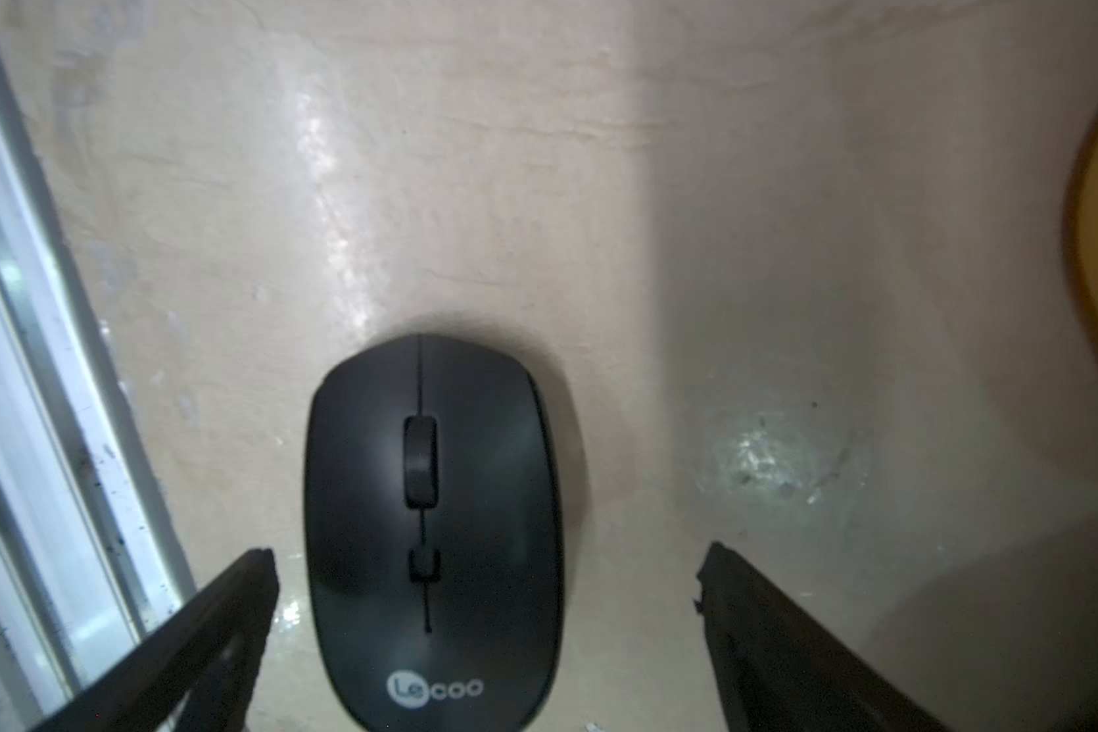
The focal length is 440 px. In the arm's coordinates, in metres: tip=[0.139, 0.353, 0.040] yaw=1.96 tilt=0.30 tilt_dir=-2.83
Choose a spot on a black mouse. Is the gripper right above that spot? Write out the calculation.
Black mouse: at (431, 523)
Where the gripper would land: (489, 581)
Error right in the image ~ -0.013 m
Error up in the image ~ 0.013 m
Image right, in the arm's axes = (cos(yaw), sin(yaw)) = (cos(1.96), sin(1.96)) = (-0.379, 0.925)
Image up, in the arm's axes = (-sin(yaw), cos(yaw)) = (-0.925, -0.379)
Move = error right * image right + error up * image up = -0.013 * (-0.379, 0.925) + 0.013 * (-0.925, -0.379) = (-0.007, -0.017) m
Goal = tip + move = (0.139, 0.353) + (-0.007, -0.017) = (0.132, 0.336) m
Length of the move = sqrt((-0.007)**2 + (-0.017)**2) = 0.018 m
Lined up (within 0.02 m)? 0.018 < 0.02, so yes
